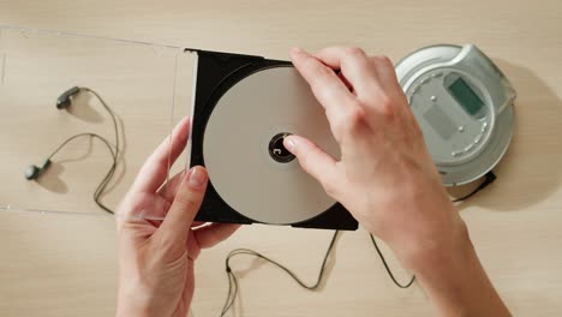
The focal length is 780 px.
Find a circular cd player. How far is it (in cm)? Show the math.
Pixel: (459, 108)
Endpoints: (435, 46), (484, 174)
Size in pixels = sqrt((484 - 435)**2 + (174 - 46)**2) = 137 px
Physical size ~ 12.7 cm
Distance = focal length * physical size / size in pixels = 780 * 12.7 / 137 = 72.3 cm
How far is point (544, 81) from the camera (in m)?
0.730
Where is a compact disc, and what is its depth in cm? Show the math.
Pixel: (262, 150)
Endpoints: (261, 70), (274, 223)
Size in pixels = sqrt((274 - 261)**2 + (223 - 70)**2) = 154 px
Physical size ~ 11.7 cm
Distance = focal length * physical size / size in pixels = 780 * 11.7 / 154 = 59.3 cm
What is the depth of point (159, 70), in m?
0.690
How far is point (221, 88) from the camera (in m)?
0.584
